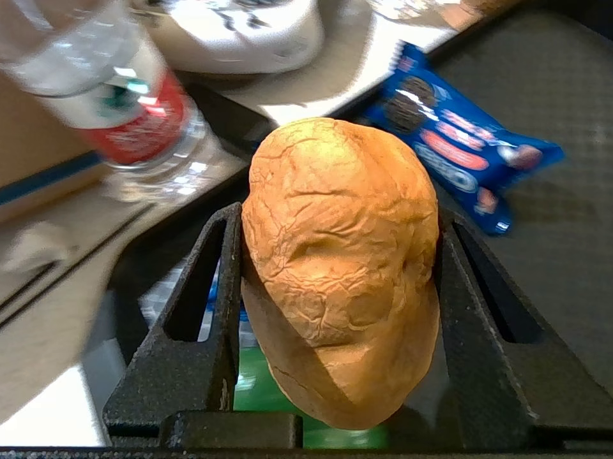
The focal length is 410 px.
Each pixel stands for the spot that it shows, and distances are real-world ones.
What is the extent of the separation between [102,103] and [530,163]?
0.24m

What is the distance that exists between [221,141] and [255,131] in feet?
0.09

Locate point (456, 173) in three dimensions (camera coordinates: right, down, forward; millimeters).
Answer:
(92, -34, 253)

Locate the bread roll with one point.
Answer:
(339,254)

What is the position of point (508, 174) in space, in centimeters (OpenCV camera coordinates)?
(11.7, -3.2, 23.8)

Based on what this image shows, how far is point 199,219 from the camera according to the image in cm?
29.8

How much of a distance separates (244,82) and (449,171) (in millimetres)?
194

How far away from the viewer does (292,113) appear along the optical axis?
329 millimetres

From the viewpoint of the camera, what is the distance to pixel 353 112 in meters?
0.30

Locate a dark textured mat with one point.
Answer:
(595, 192)

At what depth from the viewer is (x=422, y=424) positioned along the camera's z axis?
8.77 inches

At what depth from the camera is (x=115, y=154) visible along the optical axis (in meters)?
0.25

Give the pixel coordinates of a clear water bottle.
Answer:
(104,95)

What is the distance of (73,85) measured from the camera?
20.4 cm

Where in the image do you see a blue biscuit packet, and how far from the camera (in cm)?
(461, 152), 24.7 cm

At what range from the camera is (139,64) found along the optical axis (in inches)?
8.71

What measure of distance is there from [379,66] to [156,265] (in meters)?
0.23

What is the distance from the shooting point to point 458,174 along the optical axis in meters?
0.25
